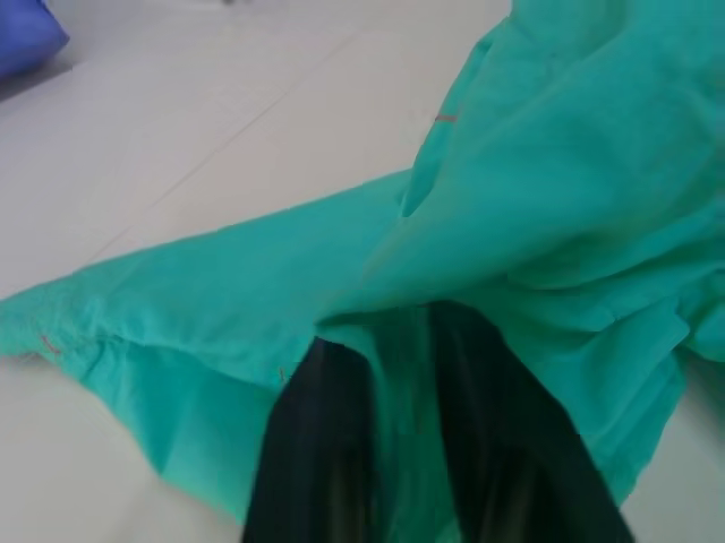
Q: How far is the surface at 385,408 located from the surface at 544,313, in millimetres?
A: It comes to 54 millimetres.
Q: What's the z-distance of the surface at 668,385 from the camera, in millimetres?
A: Around 128 millimetres.
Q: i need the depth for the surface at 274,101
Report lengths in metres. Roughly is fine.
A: 0.32 metres or so.
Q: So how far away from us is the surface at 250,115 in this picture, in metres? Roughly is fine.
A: Maybe 0.31 metres.
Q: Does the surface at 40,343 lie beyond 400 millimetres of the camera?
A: No
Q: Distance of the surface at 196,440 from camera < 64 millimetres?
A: No
